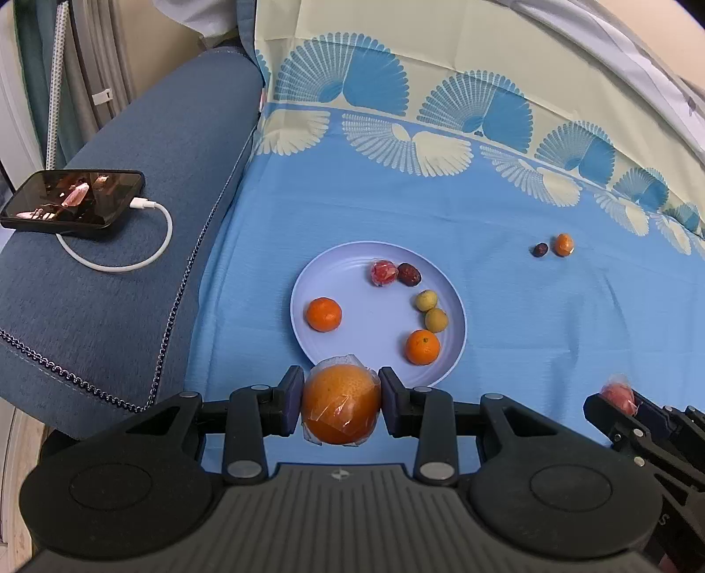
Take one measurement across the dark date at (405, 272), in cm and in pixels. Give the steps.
Actual size ≈ 3.3 cm
Opposite edges: (397, 267), (419, 282)
Size in the image = √((419 - 397)² + (282 - 267)²) = 27 px
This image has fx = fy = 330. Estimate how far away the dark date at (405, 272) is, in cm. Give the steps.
Depth = focal length · actual size / size in the image = 330 · 3.3 / 27 = 40.3 cm
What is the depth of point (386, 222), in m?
0.476
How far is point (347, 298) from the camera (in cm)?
38.3
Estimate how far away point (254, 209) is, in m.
0.451
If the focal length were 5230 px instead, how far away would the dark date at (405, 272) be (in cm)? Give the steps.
Depth = focal length · actual size / size in the image = 5230 · 3.3 / 27 = 639.2 cm
